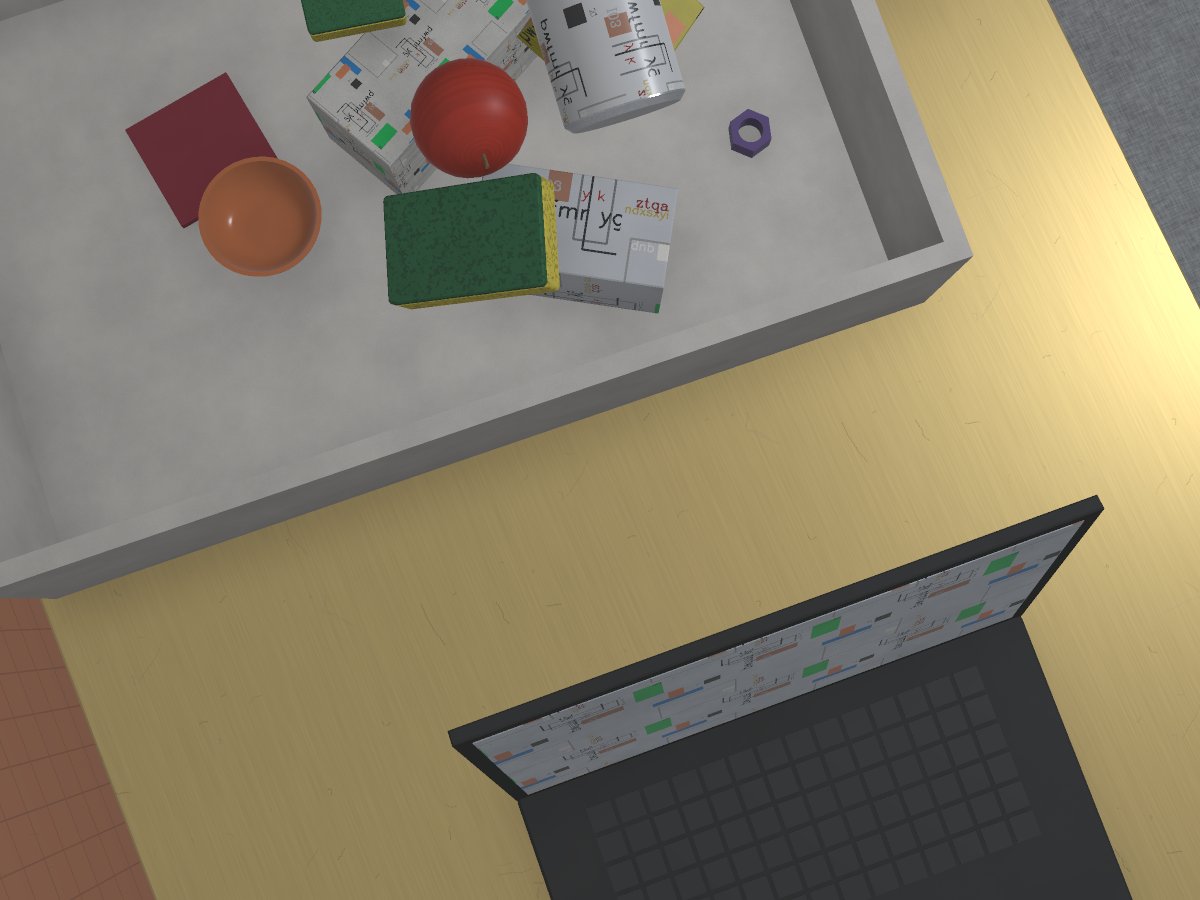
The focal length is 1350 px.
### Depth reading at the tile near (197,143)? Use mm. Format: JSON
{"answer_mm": 900}

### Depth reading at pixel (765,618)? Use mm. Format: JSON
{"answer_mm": 662}

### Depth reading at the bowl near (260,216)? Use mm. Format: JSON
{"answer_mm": 895}

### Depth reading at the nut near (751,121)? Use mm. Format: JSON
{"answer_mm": 899}

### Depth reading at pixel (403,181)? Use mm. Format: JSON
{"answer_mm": 866}

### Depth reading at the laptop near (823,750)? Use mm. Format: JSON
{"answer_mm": 850}

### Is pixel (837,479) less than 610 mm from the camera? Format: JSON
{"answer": false}

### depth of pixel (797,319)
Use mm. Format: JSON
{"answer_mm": 785}

